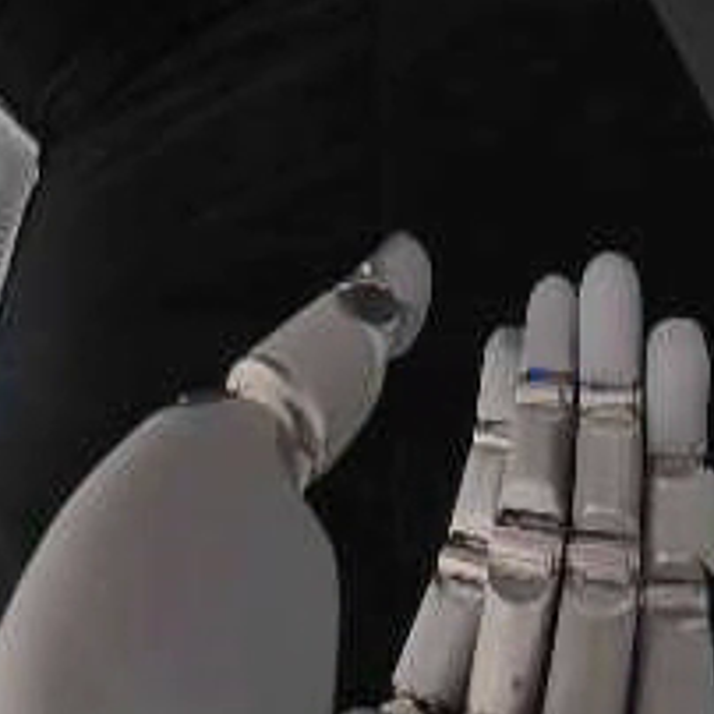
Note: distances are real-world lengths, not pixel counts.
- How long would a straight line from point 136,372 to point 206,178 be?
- Approx. 35 cm.
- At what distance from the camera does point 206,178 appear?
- Approx. 96 cm.
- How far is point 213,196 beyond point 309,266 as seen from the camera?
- Approx. 16 cm.
